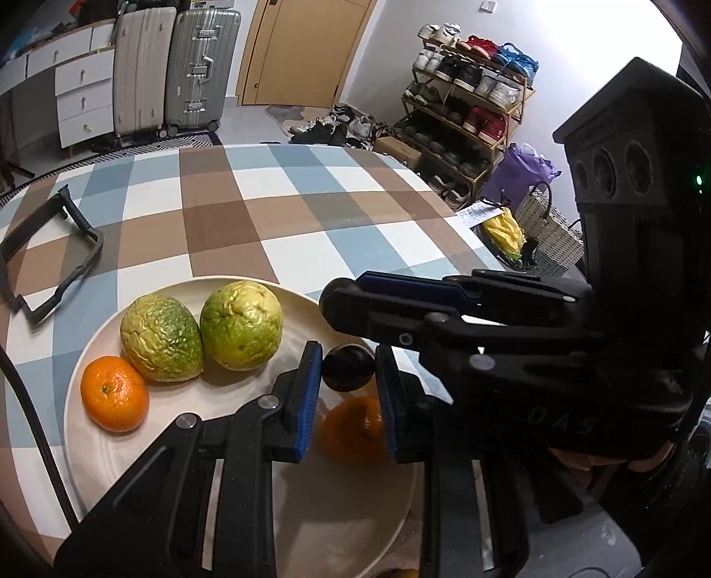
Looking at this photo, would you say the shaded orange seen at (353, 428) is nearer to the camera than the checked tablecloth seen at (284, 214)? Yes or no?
Yes
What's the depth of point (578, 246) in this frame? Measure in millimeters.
735
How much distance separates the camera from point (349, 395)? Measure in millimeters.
157
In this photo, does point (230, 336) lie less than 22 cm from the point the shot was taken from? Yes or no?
Yes
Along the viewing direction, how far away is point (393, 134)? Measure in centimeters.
151.2
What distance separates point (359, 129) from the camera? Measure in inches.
65.9
